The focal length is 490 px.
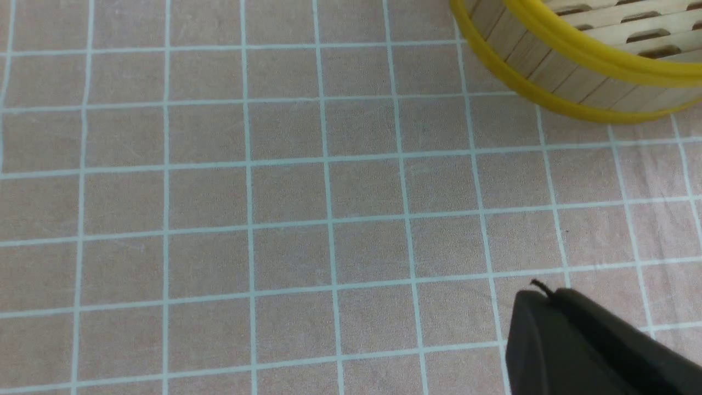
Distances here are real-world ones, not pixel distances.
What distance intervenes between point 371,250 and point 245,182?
0.088 metres

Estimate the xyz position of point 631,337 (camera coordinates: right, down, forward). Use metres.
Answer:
(0.053, 0.026, 0.096)

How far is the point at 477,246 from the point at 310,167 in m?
0.116

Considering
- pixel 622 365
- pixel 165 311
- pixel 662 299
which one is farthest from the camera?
pixel 662 299

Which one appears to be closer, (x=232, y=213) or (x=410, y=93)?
(x=232, y=213)

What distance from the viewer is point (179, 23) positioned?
0.327 metres

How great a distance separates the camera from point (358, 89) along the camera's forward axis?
328 mm

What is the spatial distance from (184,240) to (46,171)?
92mm

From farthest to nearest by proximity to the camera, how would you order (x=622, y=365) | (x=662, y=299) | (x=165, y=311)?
(x=662, y=299) → (x=165, y=311) → (x=622, y=365)

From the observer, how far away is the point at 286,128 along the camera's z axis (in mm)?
316

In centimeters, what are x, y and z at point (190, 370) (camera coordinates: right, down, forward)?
(-9.1, 9.3, 27.6)

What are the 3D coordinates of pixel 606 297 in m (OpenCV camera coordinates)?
(0.156, 0.058, 0.309)

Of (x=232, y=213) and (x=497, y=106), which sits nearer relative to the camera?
(x=232, y=213)

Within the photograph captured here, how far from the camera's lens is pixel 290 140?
315mm

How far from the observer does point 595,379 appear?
0.276 ft

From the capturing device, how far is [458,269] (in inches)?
11.99

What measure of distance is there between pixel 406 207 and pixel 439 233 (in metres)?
0.026

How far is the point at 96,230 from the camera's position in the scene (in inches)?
11.42

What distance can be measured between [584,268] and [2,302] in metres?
0.342

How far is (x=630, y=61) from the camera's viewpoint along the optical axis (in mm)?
274

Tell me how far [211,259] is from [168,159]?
0.224 feet

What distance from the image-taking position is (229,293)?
288 mm
